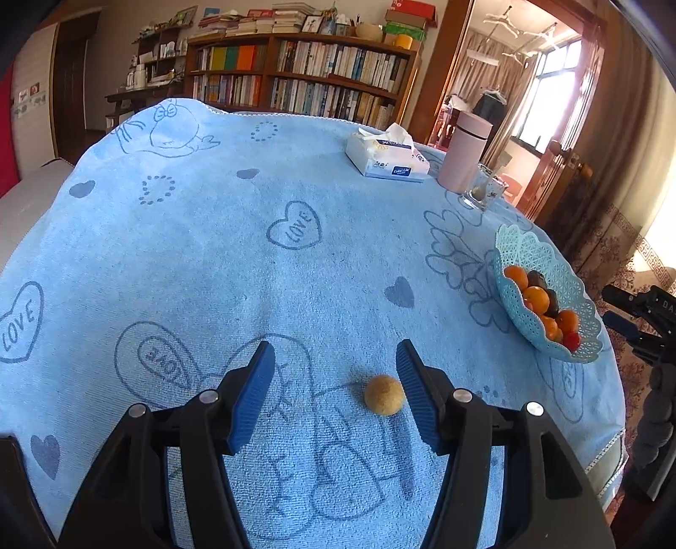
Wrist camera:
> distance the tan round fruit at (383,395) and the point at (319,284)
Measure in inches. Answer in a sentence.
It comes to 4.4 inches.
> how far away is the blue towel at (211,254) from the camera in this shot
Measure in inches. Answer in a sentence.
The blue towel at (211,254) sits about 8.6 inches away.
